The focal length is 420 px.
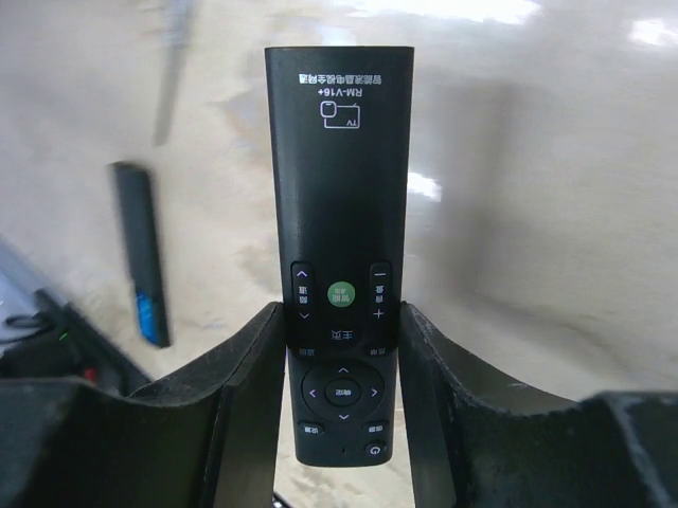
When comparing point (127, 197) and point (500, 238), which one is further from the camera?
point (127, 197)

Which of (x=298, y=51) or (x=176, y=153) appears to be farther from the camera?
(x=176, y=153)

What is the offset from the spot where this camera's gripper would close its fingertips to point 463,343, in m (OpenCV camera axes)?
(0.051, 0.018, 0.028)

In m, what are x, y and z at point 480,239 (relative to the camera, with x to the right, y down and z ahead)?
(0.051, -0.008, 0.159)

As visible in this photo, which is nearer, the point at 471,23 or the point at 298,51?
the point at 298,51

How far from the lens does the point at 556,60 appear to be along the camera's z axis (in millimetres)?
128

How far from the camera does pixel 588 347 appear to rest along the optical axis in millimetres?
147

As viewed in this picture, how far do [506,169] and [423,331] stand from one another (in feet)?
0.235

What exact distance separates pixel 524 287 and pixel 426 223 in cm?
4.5

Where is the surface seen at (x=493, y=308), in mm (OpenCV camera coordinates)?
(58, 19, 165)

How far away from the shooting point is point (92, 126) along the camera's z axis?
316 millimetres

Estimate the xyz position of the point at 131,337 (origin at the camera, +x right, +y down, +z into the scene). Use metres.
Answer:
(-0.203, 0.072, 0.390)

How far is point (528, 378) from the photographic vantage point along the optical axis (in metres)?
0.165

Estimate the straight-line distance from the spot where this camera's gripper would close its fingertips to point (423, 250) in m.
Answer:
0.048

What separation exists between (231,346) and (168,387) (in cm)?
2.6

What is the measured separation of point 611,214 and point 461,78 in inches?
2.67

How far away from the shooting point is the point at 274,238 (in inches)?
9.03

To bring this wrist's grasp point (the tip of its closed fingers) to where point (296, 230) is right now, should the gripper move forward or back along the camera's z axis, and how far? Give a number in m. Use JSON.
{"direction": "back", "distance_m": 0.024}

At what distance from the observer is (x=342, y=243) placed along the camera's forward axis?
12.7 centimetres

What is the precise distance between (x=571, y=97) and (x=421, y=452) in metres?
0.114

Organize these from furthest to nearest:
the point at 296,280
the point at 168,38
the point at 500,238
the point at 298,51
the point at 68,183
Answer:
the point at 68,183 > the point at 168,38 > the point at 500,238 > the point at 296,280 > the point at 298,51

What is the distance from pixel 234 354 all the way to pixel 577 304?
0.118 meters

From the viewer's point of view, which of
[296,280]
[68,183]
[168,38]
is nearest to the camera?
[296,280]

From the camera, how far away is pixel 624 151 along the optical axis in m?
0.124

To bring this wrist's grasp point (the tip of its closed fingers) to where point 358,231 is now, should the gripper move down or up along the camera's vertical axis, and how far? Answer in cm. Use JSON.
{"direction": "up", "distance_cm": 2.7}

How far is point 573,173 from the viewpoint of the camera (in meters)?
0.134

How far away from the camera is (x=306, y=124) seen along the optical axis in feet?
0.375
